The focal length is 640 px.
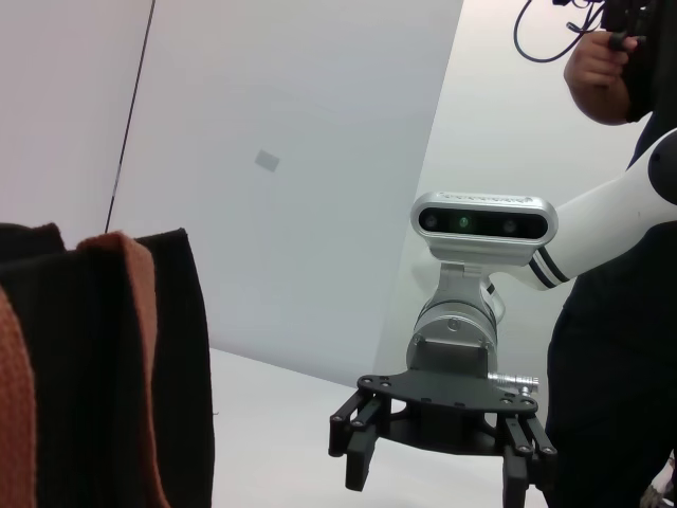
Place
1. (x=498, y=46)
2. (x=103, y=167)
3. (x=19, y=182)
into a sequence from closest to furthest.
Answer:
1. (x=19, y=182)
2. (x=103, y=167)
3. (x=498, y=46)

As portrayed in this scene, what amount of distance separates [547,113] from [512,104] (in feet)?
0.415

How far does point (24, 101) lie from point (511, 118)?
1.885 metres

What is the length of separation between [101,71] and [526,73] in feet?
5.906

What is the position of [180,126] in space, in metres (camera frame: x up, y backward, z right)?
(0.176, -0.871, -0.203)

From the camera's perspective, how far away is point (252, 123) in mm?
868

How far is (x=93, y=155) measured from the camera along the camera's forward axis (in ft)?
2.623

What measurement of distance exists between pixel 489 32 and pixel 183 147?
5.431ft

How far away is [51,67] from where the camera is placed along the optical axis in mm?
683

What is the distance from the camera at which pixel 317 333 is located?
0.906 meters

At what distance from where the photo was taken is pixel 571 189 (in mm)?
2314

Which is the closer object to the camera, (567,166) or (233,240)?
(233,240)

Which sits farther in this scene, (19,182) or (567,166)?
(567,166)

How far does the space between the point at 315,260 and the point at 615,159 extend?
5.818 feet

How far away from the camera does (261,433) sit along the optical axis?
2.121 feet

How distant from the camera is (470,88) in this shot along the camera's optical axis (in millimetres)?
2253

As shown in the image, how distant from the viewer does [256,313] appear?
91.1cm

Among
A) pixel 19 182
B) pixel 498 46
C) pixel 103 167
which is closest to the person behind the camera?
pixel 19 182

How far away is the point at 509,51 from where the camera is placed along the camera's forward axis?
223.1 centimetres

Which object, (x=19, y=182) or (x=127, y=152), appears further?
(x=127, y=152)

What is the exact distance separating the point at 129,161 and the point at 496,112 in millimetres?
1670

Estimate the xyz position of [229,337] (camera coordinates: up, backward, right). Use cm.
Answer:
(-11.4, -91.8, -14.6)

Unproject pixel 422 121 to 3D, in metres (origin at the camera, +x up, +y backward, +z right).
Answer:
(0.180, -0.855, 0.121)
